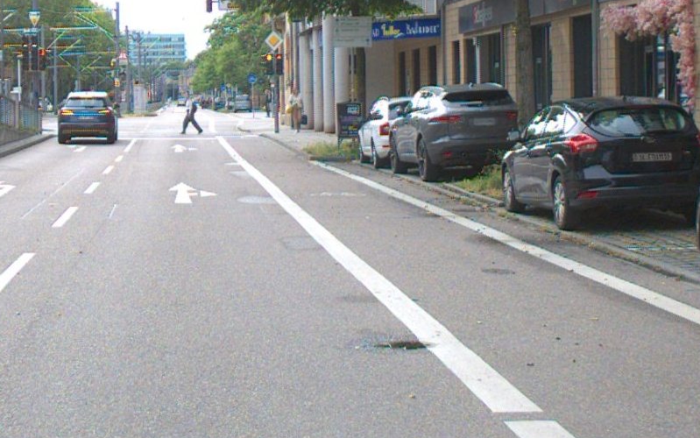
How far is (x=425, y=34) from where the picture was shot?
49.0m

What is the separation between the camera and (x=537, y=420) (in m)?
6.75

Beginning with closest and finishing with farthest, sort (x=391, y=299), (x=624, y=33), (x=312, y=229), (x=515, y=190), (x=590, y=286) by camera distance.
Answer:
(x=391, y=299), (x=590, y=286), (x=312, y=229), (x=515, y=190), (x=624, y=33)

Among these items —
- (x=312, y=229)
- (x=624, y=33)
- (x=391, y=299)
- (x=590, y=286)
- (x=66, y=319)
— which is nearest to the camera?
(x=66, y=319)

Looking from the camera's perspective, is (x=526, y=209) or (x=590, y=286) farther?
(x=526, y=209)

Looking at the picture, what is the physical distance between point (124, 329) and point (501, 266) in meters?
4.72

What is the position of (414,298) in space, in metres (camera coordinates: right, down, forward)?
(0.48, 0.57, 10.89)

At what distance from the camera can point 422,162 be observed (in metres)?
26.2

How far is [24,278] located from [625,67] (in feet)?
67.9

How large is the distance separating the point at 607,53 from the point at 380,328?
22.4 m

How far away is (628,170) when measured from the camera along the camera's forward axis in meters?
16.2

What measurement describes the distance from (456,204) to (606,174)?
4.82 meters

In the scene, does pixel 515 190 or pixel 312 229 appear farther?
pixel 515 190

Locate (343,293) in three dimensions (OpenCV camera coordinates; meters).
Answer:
(-0.06, 0.54, 11.16)

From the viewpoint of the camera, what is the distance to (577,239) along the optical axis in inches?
615

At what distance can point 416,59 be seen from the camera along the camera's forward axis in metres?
55.5

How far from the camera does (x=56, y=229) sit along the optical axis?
16043 millimetres

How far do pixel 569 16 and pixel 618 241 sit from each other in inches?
753

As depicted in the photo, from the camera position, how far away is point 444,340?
9.10 m

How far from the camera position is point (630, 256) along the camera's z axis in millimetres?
13989

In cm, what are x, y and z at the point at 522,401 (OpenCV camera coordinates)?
(84, 85, 718)

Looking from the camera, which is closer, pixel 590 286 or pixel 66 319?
pixel 66 319

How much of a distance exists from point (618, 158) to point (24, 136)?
32.2 m
